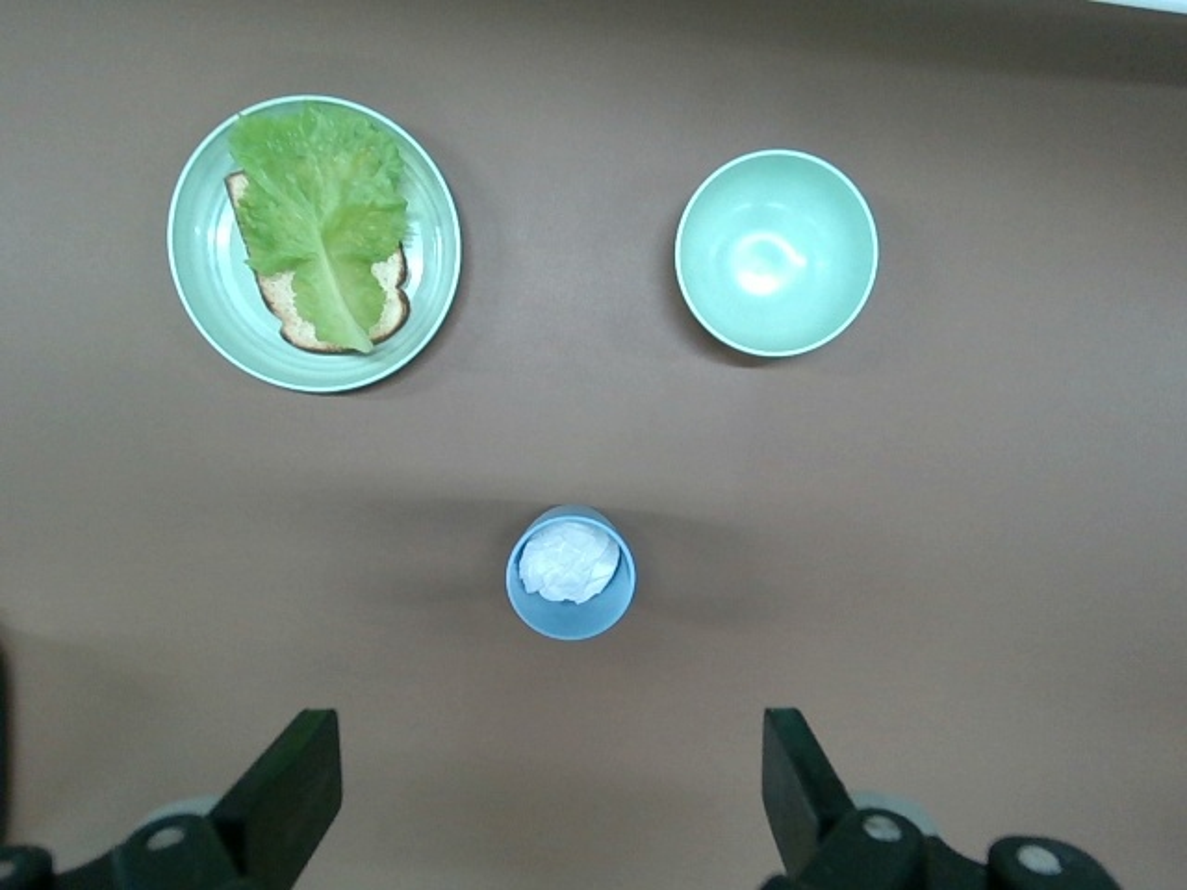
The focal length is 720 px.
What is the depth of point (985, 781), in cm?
57.6
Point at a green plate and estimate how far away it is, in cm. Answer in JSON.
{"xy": [208, 254], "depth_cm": 50.0}
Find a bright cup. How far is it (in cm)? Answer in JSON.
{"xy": [587, 620], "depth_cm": 47.8}
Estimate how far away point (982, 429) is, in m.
0.544
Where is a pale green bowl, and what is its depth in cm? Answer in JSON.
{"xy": [776, 236], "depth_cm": 51.0}
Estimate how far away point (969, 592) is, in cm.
55.8
